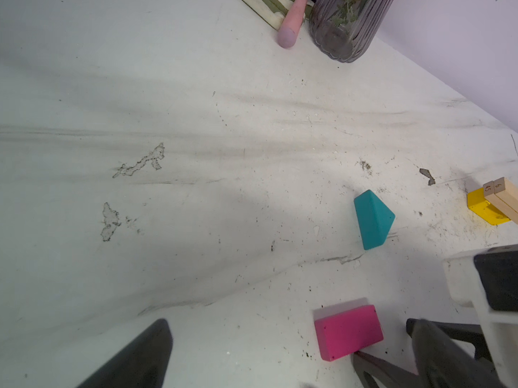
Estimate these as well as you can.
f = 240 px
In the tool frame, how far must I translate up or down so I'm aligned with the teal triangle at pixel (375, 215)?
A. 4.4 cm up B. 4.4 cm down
B
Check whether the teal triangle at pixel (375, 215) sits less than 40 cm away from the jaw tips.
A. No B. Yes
B
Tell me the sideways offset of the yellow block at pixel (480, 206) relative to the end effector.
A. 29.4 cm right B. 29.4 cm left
A
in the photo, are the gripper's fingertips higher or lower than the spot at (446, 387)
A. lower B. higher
B
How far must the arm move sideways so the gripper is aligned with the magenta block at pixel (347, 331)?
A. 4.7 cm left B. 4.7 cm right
B
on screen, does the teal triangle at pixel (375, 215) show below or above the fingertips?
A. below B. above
B
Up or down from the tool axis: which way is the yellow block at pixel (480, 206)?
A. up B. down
B
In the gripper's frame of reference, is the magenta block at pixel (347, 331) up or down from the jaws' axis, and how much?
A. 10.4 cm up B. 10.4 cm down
B
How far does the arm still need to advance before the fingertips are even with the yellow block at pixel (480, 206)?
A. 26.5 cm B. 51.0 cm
A
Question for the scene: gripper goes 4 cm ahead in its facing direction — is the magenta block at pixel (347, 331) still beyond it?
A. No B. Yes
B
